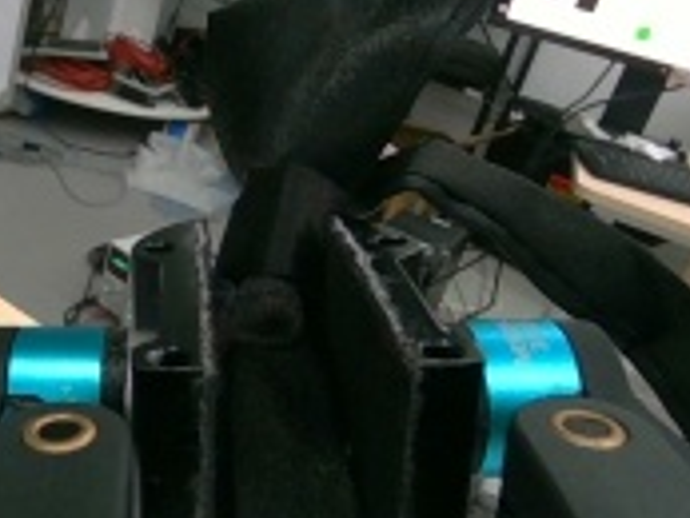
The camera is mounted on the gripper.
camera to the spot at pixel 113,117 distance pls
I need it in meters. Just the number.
3.04
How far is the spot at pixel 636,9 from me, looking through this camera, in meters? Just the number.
1.56
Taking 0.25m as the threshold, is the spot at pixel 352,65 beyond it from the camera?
no
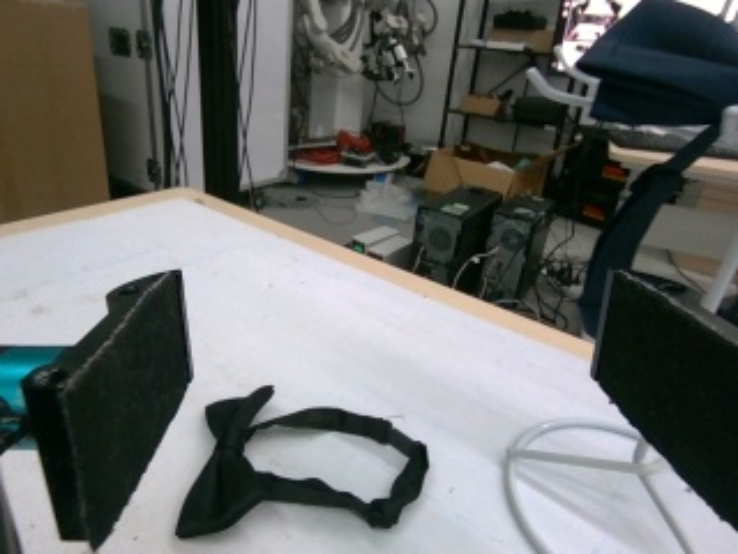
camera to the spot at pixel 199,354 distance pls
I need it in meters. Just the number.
0.37
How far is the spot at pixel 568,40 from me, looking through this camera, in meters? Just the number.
1.51
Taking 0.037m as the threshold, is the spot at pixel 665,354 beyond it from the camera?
yes
